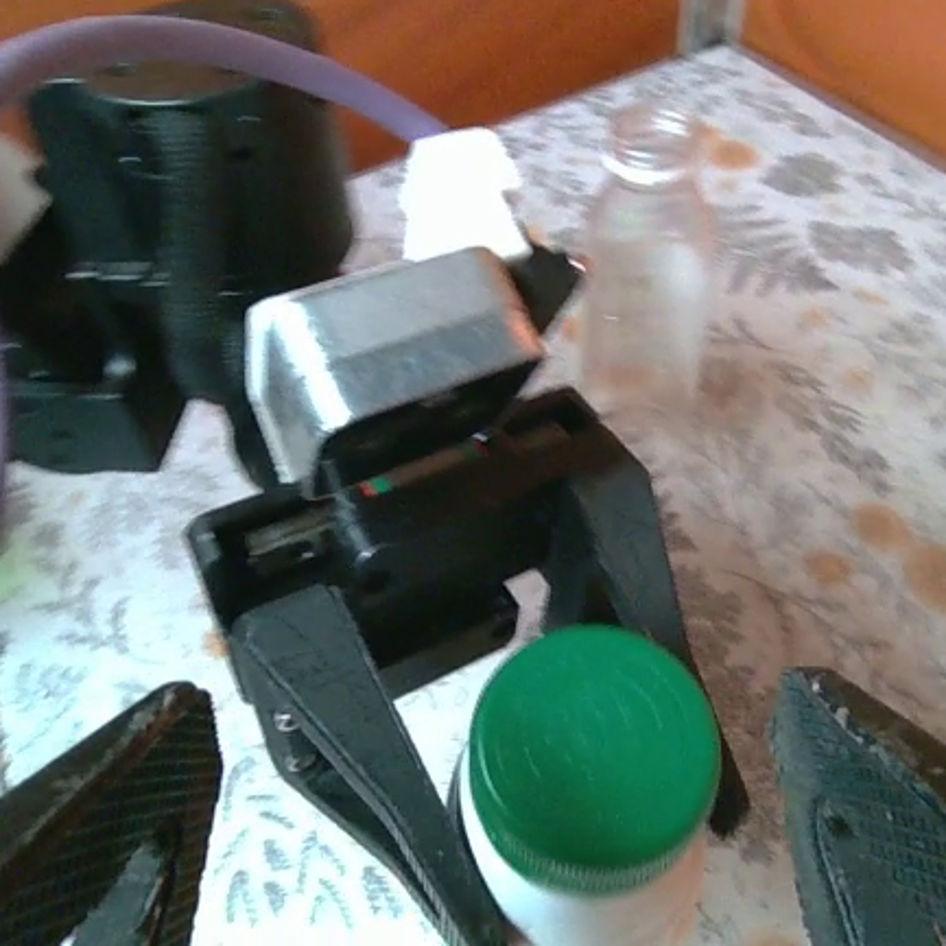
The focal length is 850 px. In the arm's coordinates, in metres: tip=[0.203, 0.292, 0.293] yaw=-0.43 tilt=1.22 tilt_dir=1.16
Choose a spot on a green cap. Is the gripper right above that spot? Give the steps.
Green cap: at (595, 732)
Spot straight below the gripper: (514, 826)
Gap right in the picture ≈ 0.013 m
Gap up in the picture ≈ 0.014 m
Picture right, in the arm's axes = (cos(yaw), sin(yaw)) = (cos(-0.43), sin(-0.43)) = (0.909, -0.417)
Picture up, in the arm's axes = (-sin(yaw), cos(yaw)) = (0.417, 0.909)
Move = gap right · picture right + gap up · picture up = 0.013 · (0.909, -0.417) + 0.014 · (0.417, 0.909) = (0.018, 0.007) m
Goal = tip + move = (0.203, 0.292) + (0.018, 0.007) = (0.221, 0.299) m
Length of the move = √(0.018² + 0.007²) = 0.019 m
Lined up (within 0.02 m)? 0.019 < 0.02, so yes
